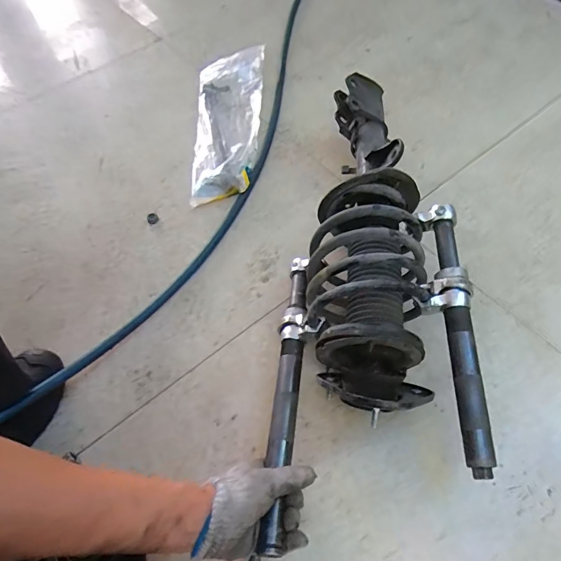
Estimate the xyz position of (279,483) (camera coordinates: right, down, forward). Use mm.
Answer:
(-1, 213, 416)

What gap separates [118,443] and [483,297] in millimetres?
577

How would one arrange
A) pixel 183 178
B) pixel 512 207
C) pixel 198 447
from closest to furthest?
pixel 198 447, pixel 512 207, pixel 183 178

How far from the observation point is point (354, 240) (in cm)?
52.3

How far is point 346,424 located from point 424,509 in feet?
0.452

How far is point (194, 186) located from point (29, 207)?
313 millimetres

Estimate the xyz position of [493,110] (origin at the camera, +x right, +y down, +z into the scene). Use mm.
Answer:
(453, -358, 880)

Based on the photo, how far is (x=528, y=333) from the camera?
0.595 meters

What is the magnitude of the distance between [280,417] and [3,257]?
59.1 centimetres

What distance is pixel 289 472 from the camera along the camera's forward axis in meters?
0.438

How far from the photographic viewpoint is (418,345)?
1.616 feet

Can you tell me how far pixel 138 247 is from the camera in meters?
0.754

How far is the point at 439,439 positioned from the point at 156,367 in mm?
411

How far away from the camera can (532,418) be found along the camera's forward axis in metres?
0.522

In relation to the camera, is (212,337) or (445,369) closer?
(445,369)

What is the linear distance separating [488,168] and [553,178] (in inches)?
4.54

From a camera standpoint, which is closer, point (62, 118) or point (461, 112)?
point (461, 112)

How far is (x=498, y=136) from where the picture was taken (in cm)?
83.0

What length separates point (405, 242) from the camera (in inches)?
20.76

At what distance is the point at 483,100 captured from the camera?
902mm

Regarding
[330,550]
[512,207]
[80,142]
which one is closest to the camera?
[330,550]

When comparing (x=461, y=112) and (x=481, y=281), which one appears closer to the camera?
(x=481, y=281)

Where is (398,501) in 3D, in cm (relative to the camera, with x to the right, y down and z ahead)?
(14.5, 27.2, 48.1)
